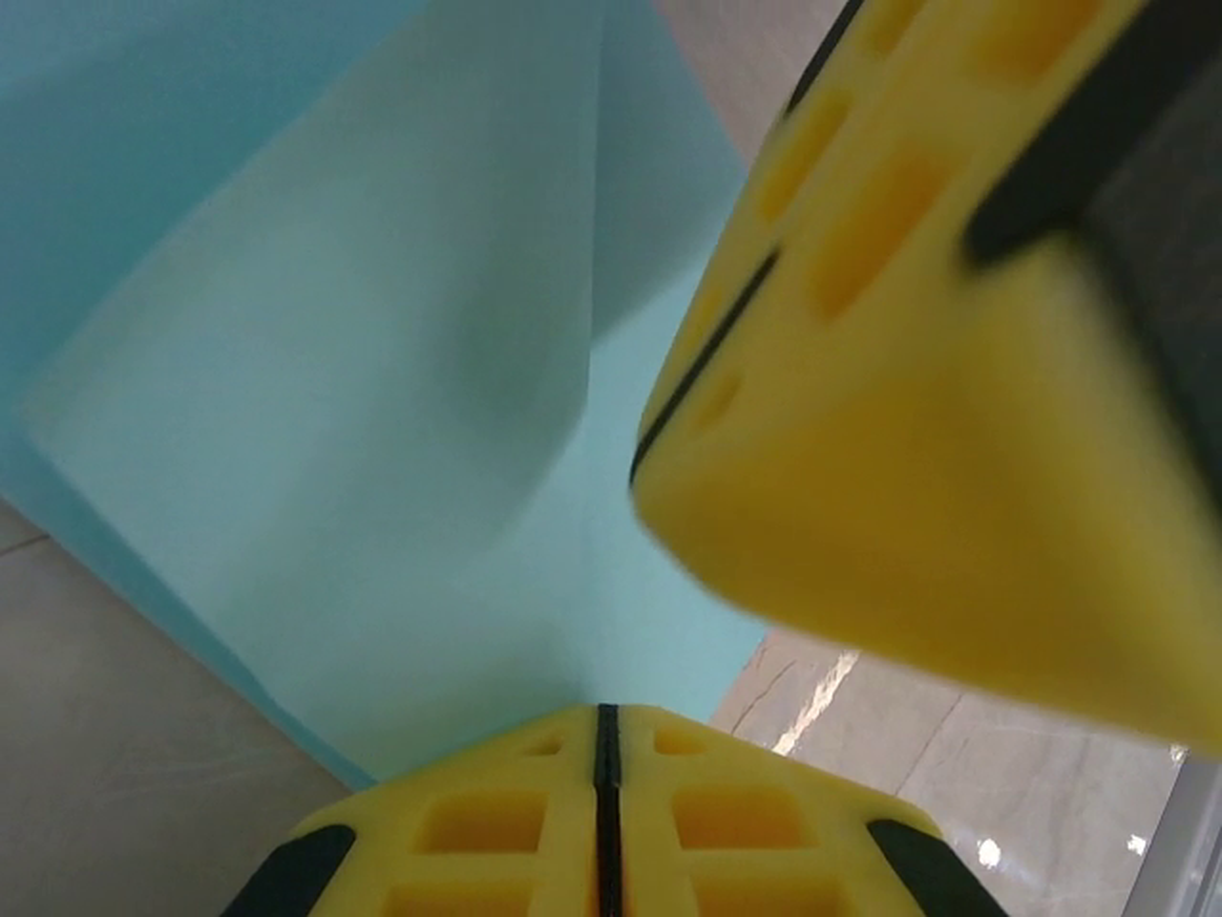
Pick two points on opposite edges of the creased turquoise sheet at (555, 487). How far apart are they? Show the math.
Actual span ≈ 8.8 cm
Opposite edges: (254, 155), (729, 678)
Apparent span = √((729 - 254)² + (678 - 155)²) = 707 px
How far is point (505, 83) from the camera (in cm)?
8.9
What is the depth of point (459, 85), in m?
0.086
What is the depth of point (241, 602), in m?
0.073
